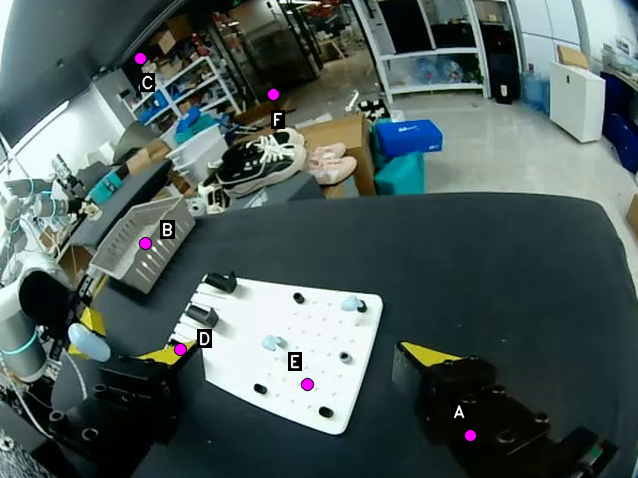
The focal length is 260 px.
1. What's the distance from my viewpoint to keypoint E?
0.24 metres.
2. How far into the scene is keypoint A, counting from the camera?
0.04 metres.
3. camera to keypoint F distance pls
3.94 metres.
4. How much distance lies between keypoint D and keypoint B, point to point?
0.48 metres.
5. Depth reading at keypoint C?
3.03 metres.
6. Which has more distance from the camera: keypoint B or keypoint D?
Keypoint B.
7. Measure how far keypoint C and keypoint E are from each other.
5.47 metres.
